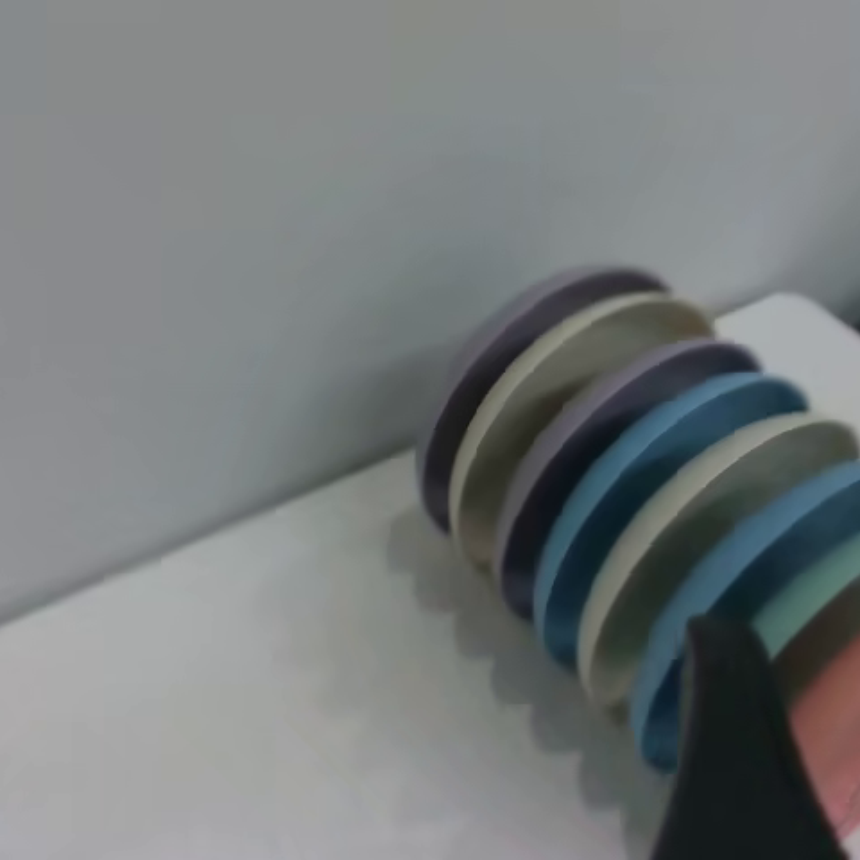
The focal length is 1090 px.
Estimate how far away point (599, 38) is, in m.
0.596
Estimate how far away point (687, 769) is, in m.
0.094
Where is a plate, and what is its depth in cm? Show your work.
Position in the image: (667, 371)
Edge pixels: (495, 569), (705, 339)
Apparent size = √((705 − 495)² + (569 − 339)²) = 311 px
True size ≈ 16.3 cm
Depth = focal length × true size ÷ apparent size = 1090 × 16.3 ÷ 311 = 57.1 cm
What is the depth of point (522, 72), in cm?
57.6
